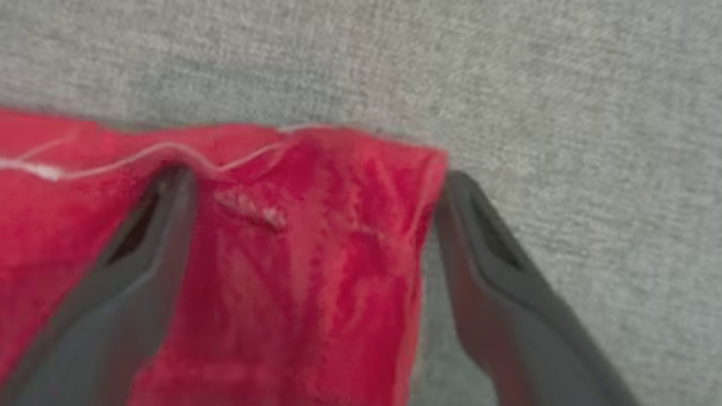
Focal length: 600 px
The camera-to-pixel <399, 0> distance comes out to 9.9 cm.
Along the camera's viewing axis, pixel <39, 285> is 9.2 cm out.
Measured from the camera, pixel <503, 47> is 10.3 cm away.
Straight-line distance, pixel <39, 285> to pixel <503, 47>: 8.6 cm.
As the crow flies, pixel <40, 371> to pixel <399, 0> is 7.6 cm.
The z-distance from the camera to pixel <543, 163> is 10.7 cm.
